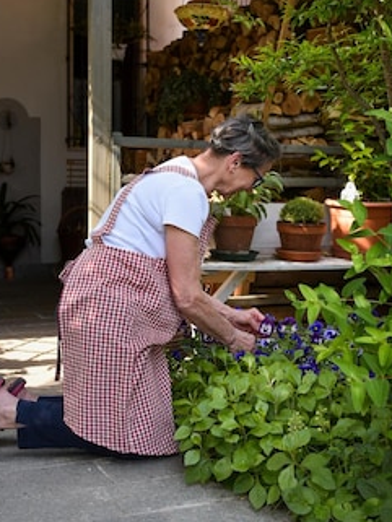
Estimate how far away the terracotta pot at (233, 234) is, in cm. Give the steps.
Edges: (213, 234), (254, 234)
Real span ≈ 21.5 cm
Span in pixels = 254 - 213 = 41 px
Focal length ≈ 810 px
Depth = focal length · real span / span in pixels = 810 · 21.5 / 41 = 424.8 cm
